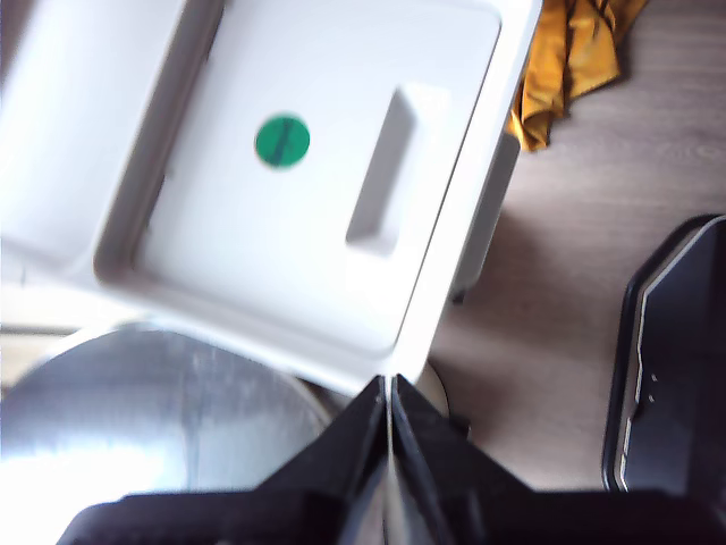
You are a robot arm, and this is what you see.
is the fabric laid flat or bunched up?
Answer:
It's bunched up.
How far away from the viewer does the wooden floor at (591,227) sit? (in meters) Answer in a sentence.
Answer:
The depth of the wooden floor at (591,227) is 0.880 metres.
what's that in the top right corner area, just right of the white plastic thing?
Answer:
It's a crumpled piece of mustard-yellow fabric.
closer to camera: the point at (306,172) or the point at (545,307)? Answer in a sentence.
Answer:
Between the point at (306,172) and the point at (545,307), the lens is nearest to the point at (306,172).
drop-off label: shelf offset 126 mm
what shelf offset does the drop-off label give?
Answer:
126 mm
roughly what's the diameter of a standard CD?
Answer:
About 12 cm
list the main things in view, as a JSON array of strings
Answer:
["white plastic case or tray", "green round sticker", "yellow cloth", "shiny silver rounded object", "black object with a glossy face", "wood-grain surface", "dark gripper fingers"]
